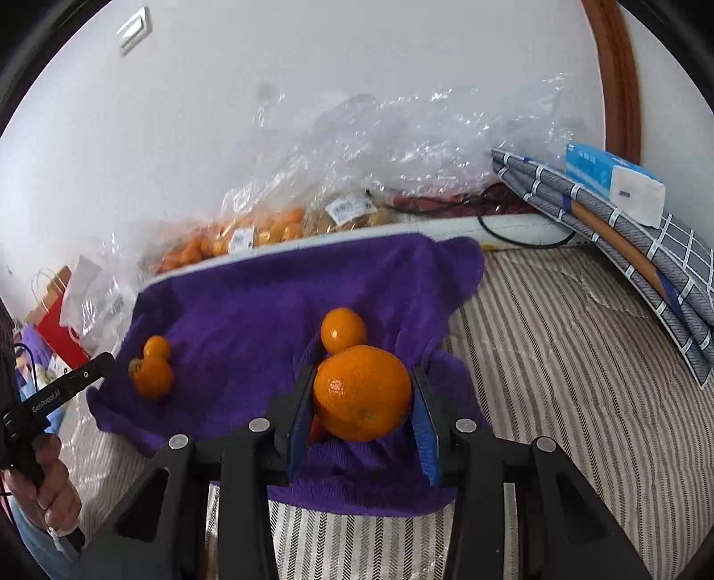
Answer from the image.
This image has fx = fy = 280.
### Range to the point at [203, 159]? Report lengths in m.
That's 0.362 m.

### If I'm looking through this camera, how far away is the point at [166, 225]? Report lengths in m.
Somewhere near 0.350 m.

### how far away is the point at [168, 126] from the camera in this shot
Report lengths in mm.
That's 314 mm.

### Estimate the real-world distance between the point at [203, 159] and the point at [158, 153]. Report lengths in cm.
My estimate is 11.4 cm.

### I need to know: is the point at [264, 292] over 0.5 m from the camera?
Nope

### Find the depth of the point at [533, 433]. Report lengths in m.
0.124 m, roughly.

